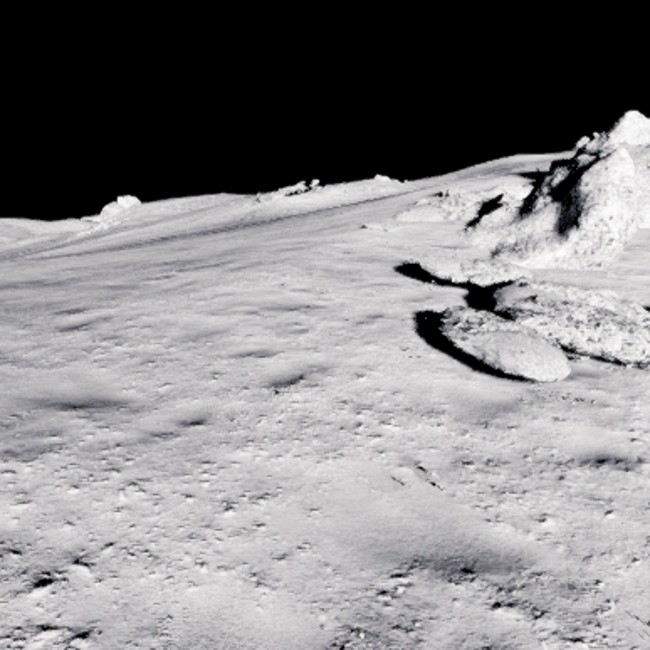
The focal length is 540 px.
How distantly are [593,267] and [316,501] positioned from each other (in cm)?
1075

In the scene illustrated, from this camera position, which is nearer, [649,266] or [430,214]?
[649,266]

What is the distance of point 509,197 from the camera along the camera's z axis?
17.6 metres

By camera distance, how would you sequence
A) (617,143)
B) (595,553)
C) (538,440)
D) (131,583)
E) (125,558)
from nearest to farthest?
1. (131,583)
2. (125,558)
3. (595,553)
4. (538,440)
5. (617,143)

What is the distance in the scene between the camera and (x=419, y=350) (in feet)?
24.1

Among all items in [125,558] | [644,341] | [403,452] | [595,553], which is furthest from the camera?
[644,341]

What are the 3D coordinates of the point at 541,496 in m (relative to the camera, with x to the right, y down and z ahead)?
(1.76, 1.42, 4.44)

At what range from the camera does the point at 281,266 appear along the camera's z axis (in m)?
11.4

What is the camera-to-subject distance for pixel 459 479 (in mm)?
4575

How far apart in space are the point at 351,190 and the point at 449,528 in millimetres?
49273

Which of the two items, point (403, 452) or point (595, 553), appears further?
point (403, 452)

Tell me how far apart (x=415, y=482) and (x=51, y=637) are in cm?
287

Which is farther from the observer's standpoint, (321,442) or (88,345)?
(88,345)

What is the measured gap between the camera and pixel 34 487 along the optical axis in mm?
3946

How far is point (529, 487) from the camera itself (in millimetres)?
4554

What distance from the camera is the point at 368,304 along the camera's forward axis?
363 inches

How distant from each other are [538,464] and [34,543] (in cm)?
420

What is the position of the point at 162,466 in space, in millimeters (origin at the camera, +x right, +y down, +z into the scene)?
(-1380, 1195, 4363)

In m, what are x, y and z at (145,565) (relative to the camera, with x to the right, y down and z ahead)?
(-1.15, 1.53, 3.24)

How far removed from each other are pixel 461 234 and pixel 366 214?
411cm

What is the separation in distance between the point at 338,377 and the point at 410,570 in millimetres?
3110

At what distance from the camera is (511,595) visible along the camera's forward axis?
331 centimetres

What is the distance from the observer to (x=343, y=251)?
12822mm
